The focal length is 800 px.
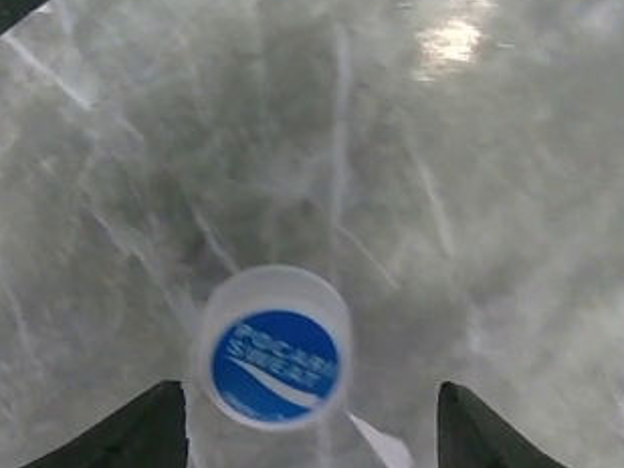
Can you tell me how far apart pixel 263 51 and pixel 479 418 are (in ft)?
0.242

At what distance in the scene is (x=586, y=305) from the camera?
16.4cm

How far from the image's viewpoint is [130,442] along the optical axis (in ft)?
0.358

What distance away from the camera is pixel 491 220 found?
0.514ft

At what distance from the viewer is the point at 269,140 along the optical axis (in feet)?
0.491

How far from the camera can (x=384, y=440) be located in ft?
0.570

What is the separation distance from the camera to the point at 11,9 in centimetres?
15.4

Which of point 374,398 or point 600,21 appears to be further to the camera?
point 374,398

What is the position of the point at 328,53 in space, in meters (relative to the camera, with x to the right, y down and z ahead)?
(0.003, -0.032, 0.144)

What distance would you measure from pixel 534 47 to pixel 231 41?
0.178 feet

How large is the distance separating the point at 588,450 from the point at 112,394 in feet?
0.352

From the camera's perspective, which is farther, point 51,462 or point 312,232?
point 312,232

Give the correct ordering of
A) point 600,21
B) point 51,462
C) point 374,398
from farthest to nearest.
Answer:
point 374,398 → point 600,21 → point 51,462

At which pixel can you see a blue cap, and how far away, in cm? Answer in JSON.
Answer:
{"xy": [277, 345], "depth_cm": 14.7}

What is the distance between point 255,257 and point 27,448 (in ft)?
0.221

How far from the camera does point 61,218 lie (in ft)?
0.503

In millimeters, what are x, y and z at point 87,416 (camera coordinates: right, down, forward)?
(-48, 39, 169)

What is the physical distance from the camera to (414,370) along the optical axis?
168mm
